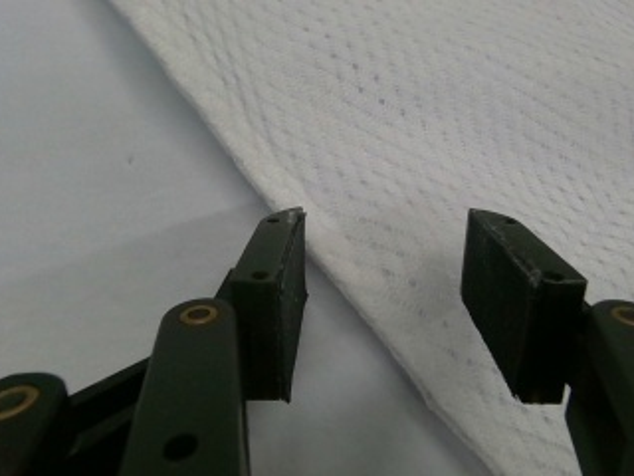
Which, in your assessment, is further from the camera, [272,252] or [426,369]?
[426,369]

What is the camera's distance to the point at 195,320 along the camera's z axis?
0.068 m

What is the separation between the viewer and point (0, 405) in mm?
55

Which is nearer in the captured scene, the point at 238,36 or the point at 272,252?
the point at 272,252

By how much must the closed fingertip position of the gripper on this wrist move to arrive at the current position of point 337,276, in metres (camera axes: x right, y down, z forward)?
(-0.011, 0.008, 0.002)

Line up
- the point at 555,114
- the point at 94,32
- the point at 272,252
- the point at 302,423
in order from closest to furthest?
the point at 272,252 → the point at 302,423 → the point at 94,32 → the point at 555,114

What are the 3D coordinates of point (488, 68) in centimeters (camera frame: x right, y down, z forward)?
(5.9, -5.9, 14.5)

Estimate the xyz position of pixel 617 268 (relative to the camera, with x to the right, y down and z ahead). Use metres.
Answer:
(0.095, 0.010, 0.129)

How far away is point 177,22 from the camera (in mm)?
129

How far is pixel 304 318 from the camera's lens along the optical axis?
11.1cm

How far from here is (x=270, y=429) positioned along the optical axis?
0.327 ft

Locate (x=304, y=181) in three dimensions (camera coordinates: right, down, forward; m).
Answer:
(-0.003, -0.016, 0.121)

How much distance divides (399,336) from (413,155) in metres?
0.055

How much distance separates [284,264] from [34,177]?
75 millimetres

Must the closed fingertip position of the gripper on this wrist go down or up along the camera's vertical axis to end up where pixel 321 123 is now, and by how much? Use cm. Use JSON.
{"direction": "up", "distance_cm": 3.6}

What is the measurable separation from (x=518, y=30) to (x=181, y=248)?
142 mm

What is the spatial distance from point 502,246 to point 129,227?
8.7cm

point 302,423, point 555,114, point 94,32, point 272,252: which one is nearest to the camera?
point 272,252

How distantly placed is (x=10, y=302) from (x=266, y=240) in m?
0.062

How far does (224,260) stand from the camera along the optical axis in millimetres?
110

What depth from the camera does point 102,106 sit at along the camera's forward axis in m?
0.118

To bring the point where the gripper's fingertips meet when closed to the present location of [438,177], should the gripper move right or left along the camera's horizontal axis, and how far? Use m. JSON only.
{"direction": "right", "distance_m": 0.021}

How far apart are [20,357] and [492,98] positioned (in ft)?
0.495

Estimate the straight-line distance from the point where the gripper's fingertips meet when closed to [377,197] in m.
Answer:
0.018

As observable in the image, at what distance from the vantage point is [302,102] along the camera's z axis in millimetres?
128

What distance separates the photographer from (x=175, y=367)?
57 millimetres

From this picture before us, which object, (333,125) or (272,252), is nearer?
(272,252)
